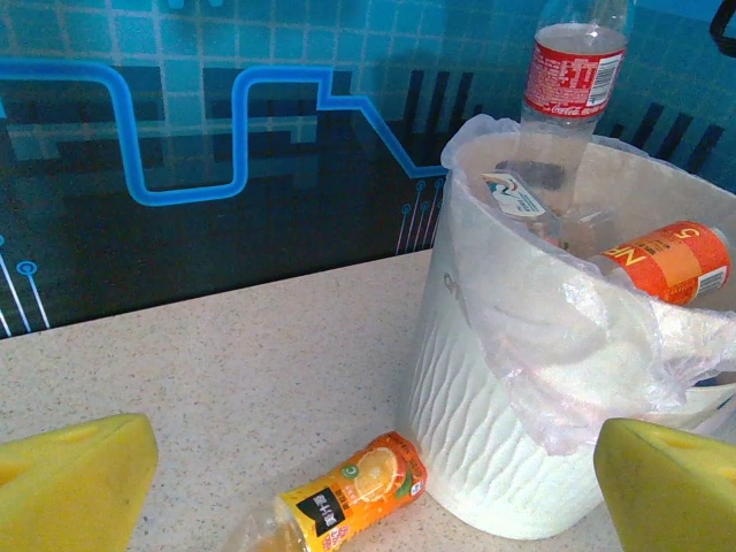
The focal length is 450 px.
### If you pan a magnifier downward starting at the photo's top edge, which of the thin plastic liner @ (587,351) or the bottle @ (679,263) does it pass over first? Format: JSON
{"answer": "the bottle"}

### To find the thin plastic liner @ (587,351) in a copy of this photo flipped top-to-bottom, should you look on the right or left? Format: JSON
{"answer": "right"}

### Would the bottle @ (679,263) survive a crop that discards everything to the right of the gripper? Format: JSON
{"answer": "no"}

